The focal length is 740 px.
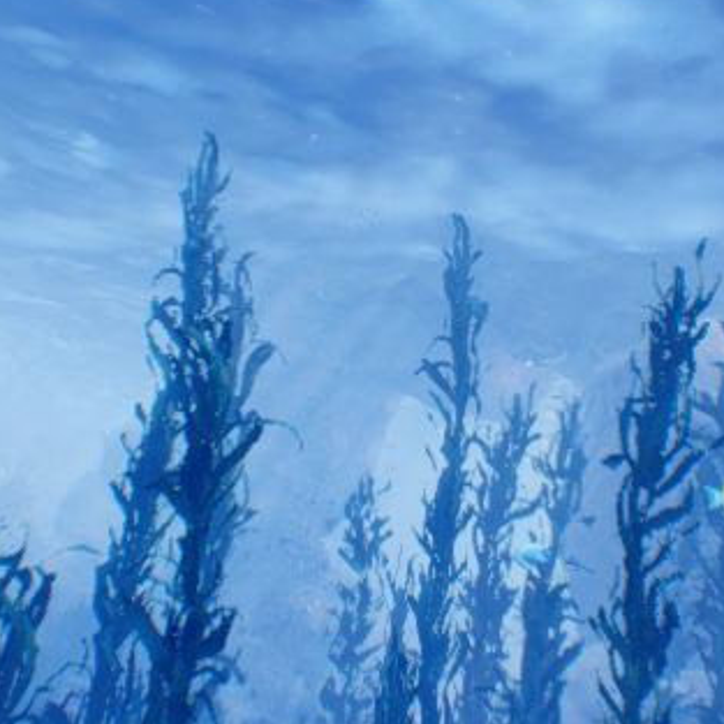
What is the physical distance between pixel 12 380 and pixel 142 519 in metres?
55.4

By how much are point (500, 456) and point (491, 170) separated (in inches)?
309

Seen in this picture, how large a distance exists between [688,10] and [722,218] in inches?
282

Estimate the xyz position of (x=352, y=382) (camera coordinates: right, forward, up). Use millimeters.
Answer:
(-262, 26235, -614)

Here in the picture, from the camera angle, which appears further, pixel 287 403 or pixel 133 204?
pixel 287 403

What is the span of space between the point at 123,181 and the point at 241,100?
6.17 meters

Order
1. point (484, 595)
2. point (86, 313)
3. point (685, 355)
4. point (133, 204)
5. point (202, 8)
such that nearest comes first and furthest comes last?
point (685, 355), point (484, 595), point (202, 8), point (133, 204), point (86, 313)

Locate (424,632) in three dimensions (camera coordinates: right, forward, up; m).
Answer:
(0.71, 8.39, -2.93)

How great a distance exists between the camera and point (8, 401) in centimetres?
6087

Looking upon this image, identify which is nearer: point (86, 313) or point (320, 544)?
point (320, 544)

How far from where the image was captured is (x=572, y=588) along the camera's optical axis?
1742 centimetres

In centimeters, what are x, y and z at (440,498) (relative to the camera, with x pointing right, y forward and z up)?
(94, 874, -155)

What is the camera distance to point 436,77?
13.2m

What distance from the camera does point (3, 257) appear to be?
2807 cm

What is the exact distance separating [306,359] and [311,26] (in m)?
14.6

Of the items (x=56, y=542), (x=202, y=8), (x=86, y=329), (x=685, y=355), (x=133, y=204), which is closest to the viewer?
(x=685, y=355)

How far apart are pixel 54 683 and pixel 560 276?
1502 cm

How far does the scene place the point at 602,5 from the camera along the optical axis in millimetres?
10800

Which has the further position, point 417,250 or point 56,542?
point 56,542

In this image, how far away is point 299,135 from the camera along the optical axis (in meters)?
16.0

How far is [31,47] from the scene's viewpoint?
14.4m

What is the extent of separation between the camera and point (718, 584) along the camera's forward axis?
8.61m

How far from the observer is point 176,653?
213 inches
